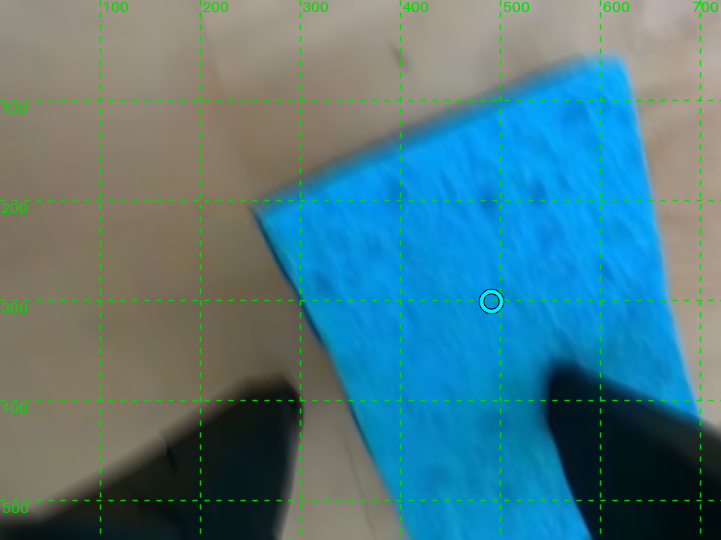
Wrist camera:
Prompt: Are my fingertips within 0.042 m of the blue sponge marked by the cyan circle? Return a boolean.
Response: true

